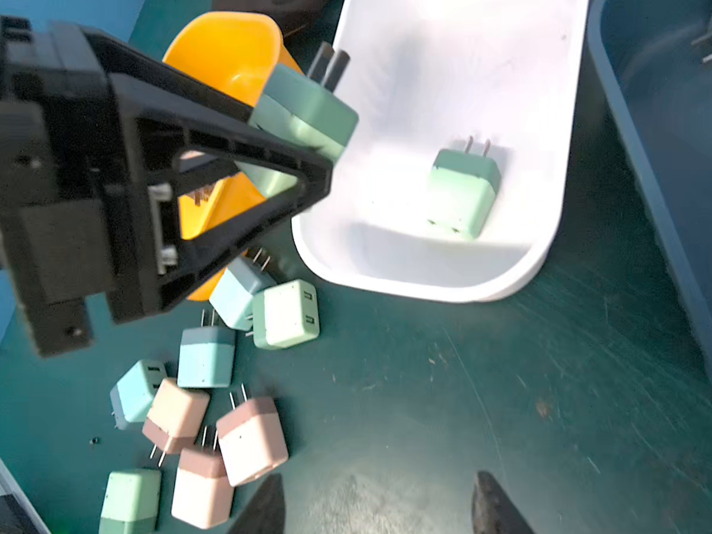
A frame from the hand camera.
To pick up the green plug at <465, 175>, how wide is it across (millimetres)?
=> 44 mm wide.
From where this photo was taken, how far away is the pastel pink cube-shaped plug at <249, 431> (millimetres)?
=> The depth is 286 mm.
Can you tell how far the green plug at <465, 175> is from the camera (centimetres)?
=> Looks like 25.5 cm.
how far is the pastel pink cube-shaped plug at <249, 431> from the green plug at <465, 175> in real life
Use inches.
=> roughly 8.8 in
